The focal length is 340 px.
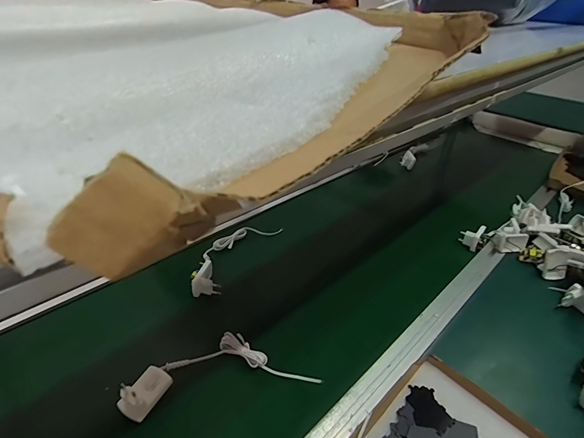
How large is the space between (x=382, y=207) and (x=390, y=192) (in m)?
0.177

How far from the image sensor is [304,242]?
0.737 m

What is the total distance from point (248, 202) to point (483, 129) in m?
1.698

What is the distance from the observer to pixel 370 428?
1.335 feet

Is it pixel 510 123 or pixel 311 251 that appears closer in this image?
pixel 311 251

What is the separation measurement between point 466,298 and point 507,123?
111.9 cm

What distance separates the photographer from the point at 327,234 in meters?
0.740

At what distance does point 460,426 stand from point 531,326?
0.927ft

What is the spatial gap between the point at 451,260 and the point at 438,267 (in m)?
0.060

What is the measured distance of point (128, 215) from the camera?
0.064 m

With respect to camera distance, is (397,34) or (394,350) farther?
(394,350)

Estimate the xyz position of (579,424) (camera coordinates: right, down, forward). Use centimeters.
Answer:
(37.9, 27.1, 45.2)

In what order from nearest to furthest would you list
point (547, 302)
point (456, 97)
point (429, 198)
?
point (456, 97) < point (547, 302) < point (429, 198)

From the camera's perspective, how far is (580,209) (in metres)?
0.880

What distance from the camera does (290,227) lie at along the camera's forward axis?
739 millimetres

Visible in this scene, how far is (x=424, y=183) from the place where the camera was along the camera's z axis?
1.617 metres

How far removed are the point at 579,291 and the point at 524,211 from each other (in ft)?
0.754

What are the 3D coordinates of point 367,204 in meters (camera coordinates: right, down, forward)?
(0.439, -0.084, 1.981)

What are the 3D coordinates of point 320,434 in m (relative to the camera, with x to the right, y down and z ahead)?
(0.034, 0.260, 0.409)

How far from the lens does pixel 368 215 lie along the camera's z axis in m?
2.054

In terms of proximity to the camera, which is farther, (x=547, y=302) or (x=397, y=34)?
(x=547, y=302)

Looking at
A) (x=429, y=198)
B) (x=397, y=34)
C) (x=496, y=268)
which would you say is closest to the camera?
(x=397, y=34)

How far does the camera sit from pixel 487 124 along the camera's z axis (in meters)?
1.462
